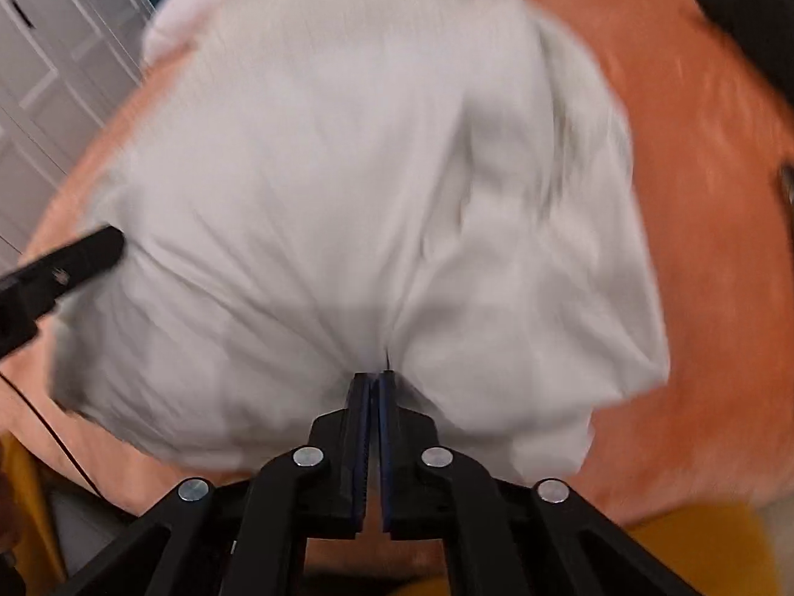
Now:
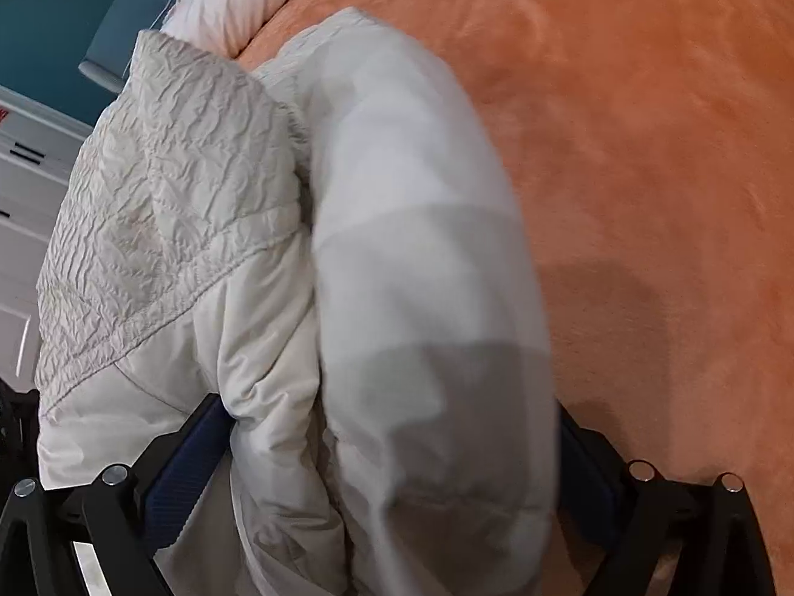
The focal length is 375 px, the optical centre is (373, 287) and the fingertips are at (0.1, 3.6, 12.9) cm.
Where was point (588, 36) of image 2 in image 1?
[643, 90]
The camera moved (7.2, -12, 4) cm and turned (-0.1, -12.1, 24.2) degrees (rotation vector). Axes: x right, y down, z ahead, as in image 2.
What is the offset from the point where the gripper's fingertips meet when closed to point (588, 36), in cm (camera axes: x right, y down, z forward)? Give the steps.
Match in image 1: (643, 90)
Lens distortion: too large to triangulate
Estimated depth ≈ 11.5 cm
Right of the camera ≈ 9.3 cm
Down from the camera ≈ -10.9 cm
From the fingertips = (right, down, depth) - fingertips = (9.3, -10.9, 11.5) - (0.1, 3.6, 12.9) = (9.2, -14.5, -1.4) cm
If I closed now, would that point be between the fingertips? no
